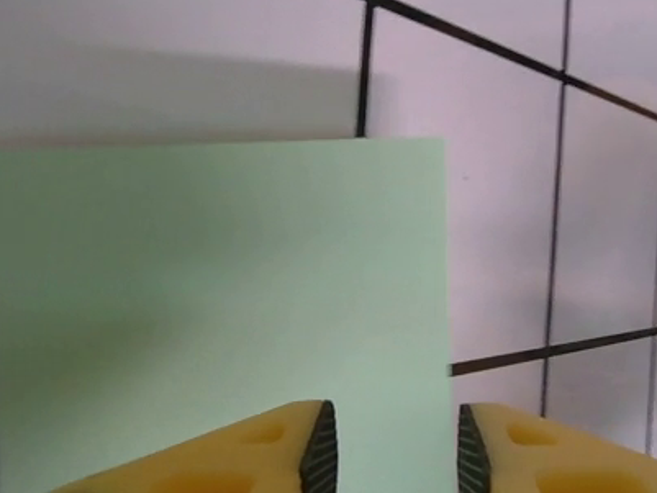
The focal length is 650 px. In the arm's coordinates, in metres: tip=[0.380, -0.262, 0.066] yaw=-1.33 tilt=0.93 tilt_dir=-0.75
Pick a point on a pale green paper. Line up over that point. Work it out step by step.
Pale green paper: pixel (179, 290)
Going straight down, the gripper lands at: (192, 364)
Gap right in the image ~ -0.002 m
Gap up in the image ~ 0.015 m
Image right, in the arm's axes = (cos(yaw), sin(yaw)) = (cos(-1.33), sin(-1.33)) = (0.238, -0.971)
Image up, in the arm's axes = (-sin(yaw), cos(yaw)) = (0.971, 0.238)
Move = gap right * image right + gap up * image up = -0.002 * (0.238, -0.971) + 0.015 * (0.971, 0.238) = (0.014, 0.006) m
Goal = tip + move = (0.380, -0.262) + (0.014, 0.006) = (0.394, -0.256) m
Length of the move = sqrt(0.014**2 + 0.006**2) = 0.015 m
Already lined up (within 0.02 m)? 0.015 < 0.02, so yes
